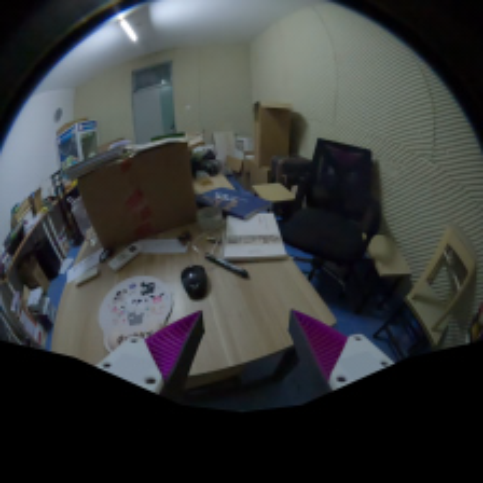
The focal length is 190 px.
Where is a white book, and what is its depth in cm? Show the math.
Pixel: (259, 238)
Edges: (226, 239), (279, 235)
Size in the image = sqrt((279 - 226)^2 + (239 - 235)^2) = 53 px
Physical size: about 17.2 cm
Depth = focal length * physical size / size in the image = 190 * 17.2 / 53 = 61.7 cm
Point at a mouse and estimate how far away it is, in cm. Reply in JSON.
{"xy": [192, 279], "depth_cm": 44.5}
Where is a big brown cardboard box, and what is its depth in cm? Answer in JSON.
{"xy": [147, 192], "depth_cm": 57.4}
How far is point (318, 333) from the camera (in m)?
0.106
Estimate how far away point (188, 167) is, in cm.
60.1
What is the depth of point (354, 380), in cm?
5.3
